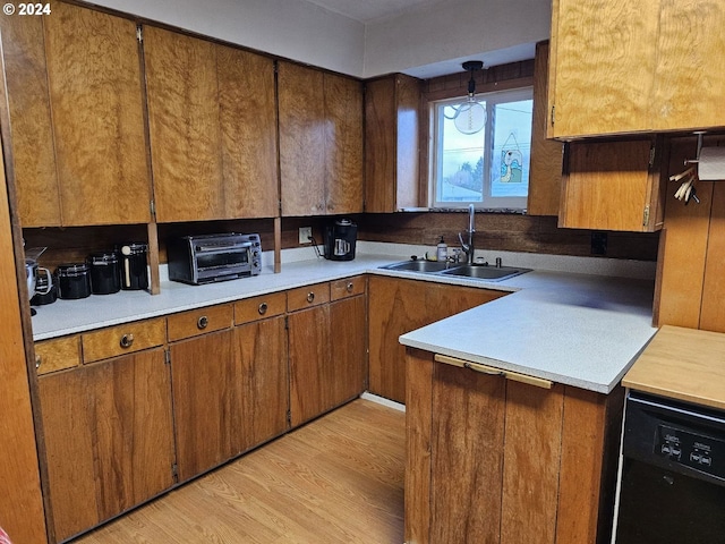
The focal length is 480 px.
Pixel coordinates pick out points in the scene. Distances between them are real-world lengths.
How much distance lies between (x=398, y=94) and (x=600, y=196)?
1927mm

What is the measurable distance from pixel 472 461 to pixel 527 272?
1606mm

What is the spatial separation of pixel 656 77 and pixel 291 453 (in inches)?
89.9

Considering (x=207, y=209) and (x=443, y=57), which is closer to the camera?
(x=207, y=209)

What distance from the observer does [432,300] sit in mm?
2787

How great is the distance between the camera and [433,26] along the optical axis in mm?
2959

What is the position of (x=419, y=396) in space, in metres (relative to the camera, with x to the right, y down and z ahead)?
(0.20, 0.43, 1.67)

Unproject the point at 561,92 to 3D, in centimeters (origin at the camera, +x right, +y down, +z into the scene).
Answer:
(65, -59, 156)

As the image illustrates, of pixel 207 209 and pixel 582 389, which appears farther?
pixel 207 209

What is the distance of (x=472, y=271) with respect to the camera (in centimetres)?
312

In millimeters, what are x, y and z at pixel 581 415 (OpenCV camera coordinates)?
(602, 394, 1317)

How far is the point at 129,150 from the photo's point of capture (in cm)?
216

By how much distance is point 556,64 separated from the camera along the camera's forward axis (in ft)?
5.13

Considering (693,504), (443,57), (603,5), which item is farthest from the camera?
(443,57)

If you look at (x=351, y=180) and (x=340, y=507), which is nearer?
(x=340, y=507)

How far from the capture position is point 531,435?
142 centimetres

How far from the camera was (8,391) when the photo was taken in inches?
47.4

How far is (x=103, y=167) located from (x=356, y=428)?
191 cm

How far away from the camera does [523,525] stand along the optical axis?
1448 mm

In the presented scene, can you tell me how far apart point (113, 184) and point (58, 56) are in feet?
1.73

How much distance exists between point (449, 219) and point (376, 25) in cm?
139

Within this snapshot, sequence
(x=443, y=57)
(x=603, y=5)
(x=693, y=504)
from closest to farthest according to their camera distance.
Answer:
(x=693, y=504), (x=603, y=5), (x=443, y=57)

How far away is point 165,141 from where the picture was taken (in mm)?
2283
